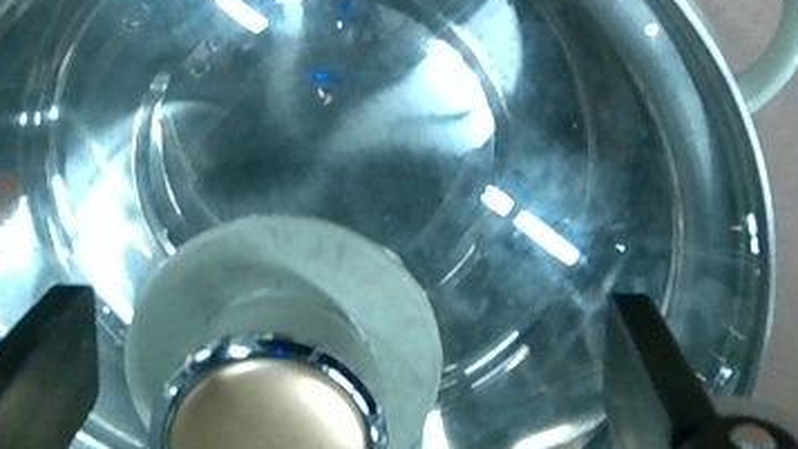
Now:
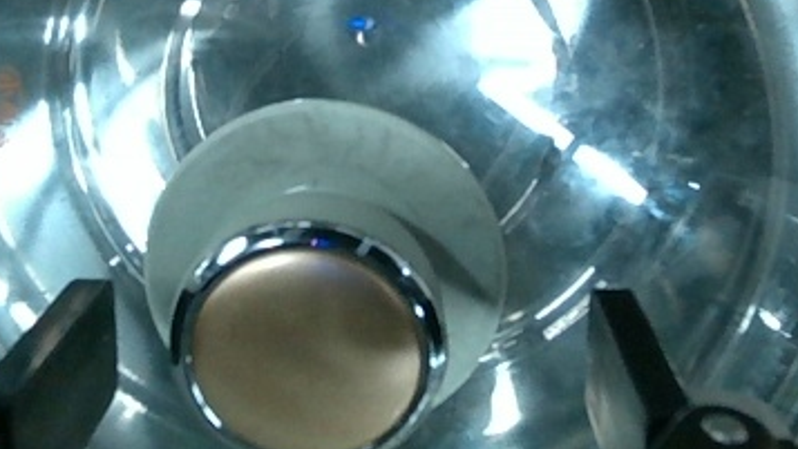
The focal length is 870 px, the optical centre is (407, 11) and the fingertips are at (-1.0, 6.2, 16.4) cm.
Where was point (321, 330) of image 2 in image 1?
[281, 427]
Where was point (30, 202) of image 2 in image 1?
[17, 280]
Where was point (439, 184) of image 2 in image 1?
[385, 289]
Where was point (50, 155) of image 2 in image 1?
[34, 233]
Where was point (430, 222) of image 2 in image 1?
[377, 320]
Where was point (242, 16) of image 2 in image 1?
[209, 91]
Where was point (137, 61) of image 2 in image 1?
[109, 139]
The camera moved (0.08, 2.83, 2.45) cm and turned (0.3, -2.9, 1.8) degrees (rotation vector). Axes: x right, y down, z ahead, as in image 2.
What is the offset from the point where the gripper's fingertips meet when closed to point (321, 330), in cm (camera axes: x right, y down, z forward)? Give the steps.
Match in image 1: (281, 427)
Lens distortion: small
Corrected for the turn = (281, 427) rotated by (-0.3, 2.9, -1.8) degrees = (339, 433)
Shift in y = 433 - 330 = 103 px
Pixels from centre = 433 - 11 = 422 px
Depth = (focal length · move down - pixels from centre · move ahead) / shift = (870 · 2.83 - 422 · 2.45) / 103 = (2462.1 - 1033.9) / 103 = 1428.2 / 103 = 13.9 cm
Right of the camera = (x - centre x) · depth / focal length = (321 - 407) · 13.9 / 870 = -1.4 cm
Down from the camera = (y - centre y) · depth / focal length = (330 - 11) · 13.9 / 870 = 5.1 cm
From the fingertips = (right, down, depth) - fingertips = (-1.4, 5.1, 13.9) - (-1.0, 6.2, 16.4) = (-0.4, -1.1, -2.5) cm
Would closing now pinch that exact spot? maybe
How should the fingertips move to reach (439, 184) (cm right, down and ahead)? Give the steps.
Match in image 1: (385, 289)
Lens distortion: small
Corrected for the turn = (385, 289) rotated by (-0.3, 2.9, -1.8) degrees = (438, 294)
Shift in y = 294 - 184 = 110 px
Pixels from centre = 294 - 11 = 283 px
Depth = (focal length · move down - pixels from centre · move ahead) / shift = (870 · 2.83 - 283 · 2.45) / 110 = (2462.1 - 693.35) / 110 = 1768.75 / 110 = 16.1 cm
Right of the camera = (x - centre x) · depth / focal length = (439 - 407) · 16.1 / 870 = 0.6 cm
Down from the camera = (y - centre y) · depth / focal length = (184 - 11) · 16.1 / 870 = 3.2 cm
From the fingertips = (right, down, depth) - fingertips = (0.6, 3.2, 16.1) - (-1.0, 6.2, 16.4) = (1.6, -3.0, -0.3) cm
Would closing now pinch that exact spot? no
